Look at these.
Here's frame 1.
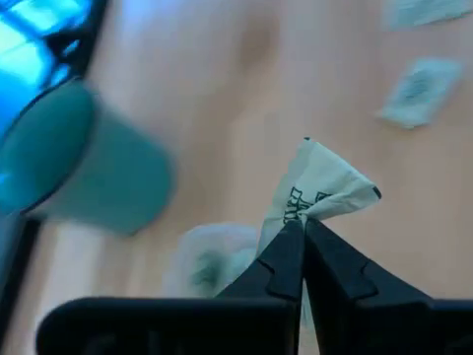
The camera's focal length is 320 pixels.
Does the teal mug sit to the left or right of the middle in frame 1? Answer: Left.
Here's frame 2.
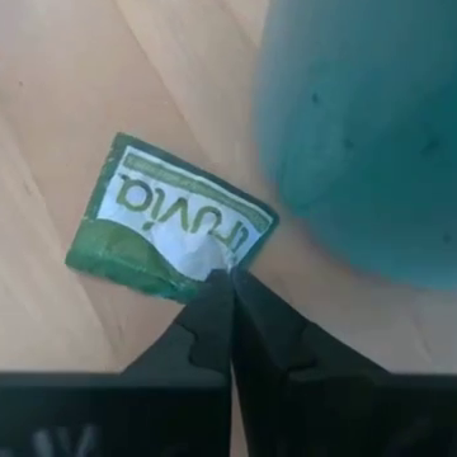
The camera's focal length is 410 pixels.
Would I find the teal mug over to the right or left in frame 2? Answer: Right.
